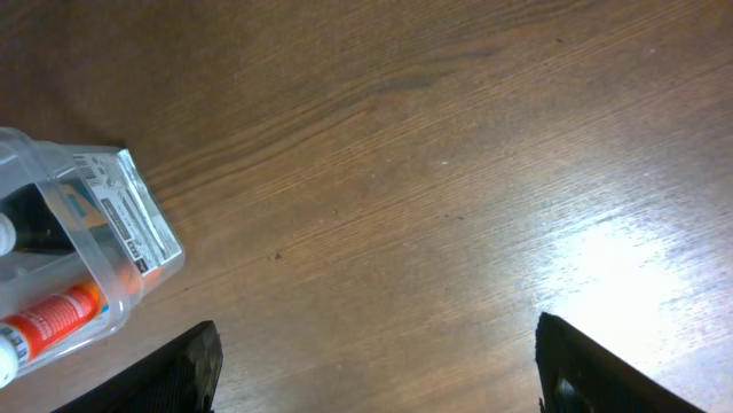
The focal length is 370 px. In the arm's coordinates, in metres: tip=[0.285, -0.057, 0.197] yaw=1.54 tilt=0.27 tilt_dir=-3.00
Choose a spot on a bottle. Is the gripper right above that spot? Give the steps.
Bottle: pixel (31, 231)
Going straight down, the gripper lands at: (376, 206)
Offset right in the picture: about -0.217 m
Offset up in the picture: about -0.006 m
Picture right, in the arm's axes = (cos(yaw), sin(yaw)) = (cos(1.54), sin(1.54)) = (0.031, 1.000)
Picture up, in the arm's axes = (-sin(yaw), cos(yaw)) = (-1.000, 0.031)
Move = offset right * picture right + offset up * picture up = -0.217 * (0.031, 1.000) + (-0.006) * (-1.000, 0.031) = (-0.001, -0.217) m
Target = tip + move = (0.285, -0.057) + (-0.001, -0.217) = (0.284, -0.274) m
Length of the move = sqrt((-0.001)^2 + (-0.217)^2) = 0.217 m
Lined up (within 0.02 m)? 0.217 >= 0.02, so no
